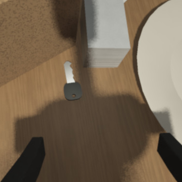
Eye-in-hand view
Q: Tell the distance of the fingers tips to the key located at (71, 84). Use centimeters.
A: 7.3
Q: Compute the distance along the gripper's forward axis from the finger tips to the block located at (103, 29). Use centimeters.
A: 6.0
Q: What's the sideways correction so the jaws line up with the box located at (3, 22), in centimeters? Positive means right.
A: -6.2
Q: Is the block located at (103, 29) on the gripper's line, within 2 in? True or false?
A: False
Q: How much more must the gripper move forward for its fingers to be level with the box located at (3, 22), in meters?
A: 0.008
